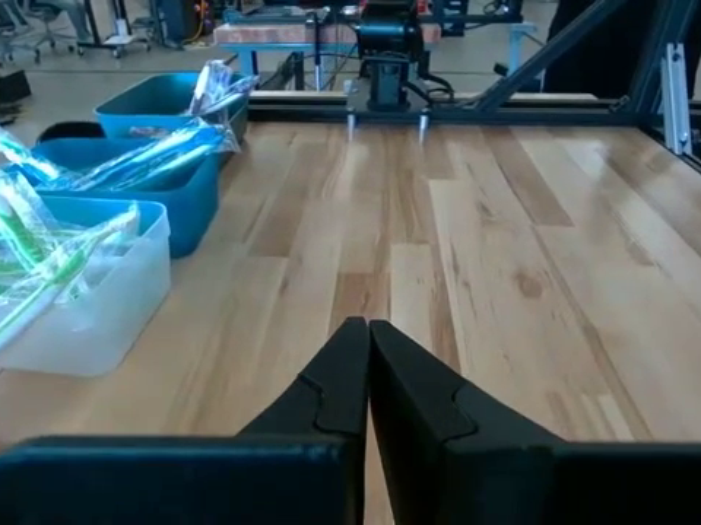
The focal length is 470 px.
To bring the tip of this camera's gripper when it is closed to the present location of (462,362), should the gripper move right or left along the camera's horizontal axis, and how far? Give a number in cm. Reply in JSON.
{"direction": "right", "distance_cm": 6.8}

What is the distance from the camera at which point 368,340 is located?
9.3cm

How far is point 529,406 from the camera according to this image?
28.1 cm

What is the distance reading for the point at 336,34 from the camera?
1.582 m

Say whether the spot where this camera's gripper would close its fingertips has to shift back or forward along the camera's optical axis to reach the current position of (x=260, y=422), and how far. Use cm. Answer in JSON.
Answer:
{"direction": "back", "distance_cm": 4.8}

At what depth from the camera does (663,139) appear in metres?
0.656

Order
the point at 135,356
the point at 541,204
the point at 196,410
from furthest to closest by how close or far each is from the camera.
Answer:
1. the point at 541,204
2. the point at 135,356
3. the point at 196,410

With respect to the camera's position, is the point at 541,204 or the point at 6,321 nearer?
the point at 6,321

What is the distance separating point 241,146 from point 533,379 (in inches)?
19.07

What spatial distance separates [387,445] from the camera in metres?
0.086

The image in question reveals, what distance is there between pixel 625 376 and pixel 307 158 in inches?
16.83

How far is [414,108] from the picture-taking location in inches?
27.86

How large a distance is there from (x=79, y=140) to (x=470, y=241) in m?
0.400

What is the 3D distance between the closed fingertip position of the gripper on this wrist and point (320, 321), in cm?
23.5

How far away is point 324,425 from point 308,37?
1.757 metres

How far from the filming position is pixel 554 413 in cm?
27.7

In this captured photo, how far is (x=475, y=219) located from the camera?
1.541 feet

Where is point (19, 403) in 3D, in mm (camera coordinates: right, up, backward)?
(-201, -86, -274)

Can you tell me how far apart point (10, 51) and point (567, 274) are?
525.6 centimetres

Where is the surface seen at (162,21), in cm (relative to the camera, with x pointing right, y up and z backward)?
(-186.8, 240.1, -460.0)

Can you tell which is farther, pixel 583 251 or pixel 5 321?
pixel 583 251

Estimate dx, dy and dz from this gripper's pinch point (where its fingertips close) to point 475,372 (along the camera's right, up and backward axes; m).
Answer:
(0.074, -0.050, -0.194)

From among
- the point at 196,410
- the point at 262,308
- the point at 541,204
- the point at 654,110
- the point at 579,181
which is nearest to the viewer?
the point at 196,410

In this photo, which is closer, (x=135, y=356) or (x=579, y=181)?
(x=135, y=356)

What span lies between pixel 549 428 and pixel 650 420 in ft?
0.191

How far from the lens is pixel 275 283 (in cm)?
37.9

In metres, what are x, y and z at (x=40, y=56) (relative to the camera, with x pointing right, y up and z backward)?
(-2.927, 1.949, -4.289)
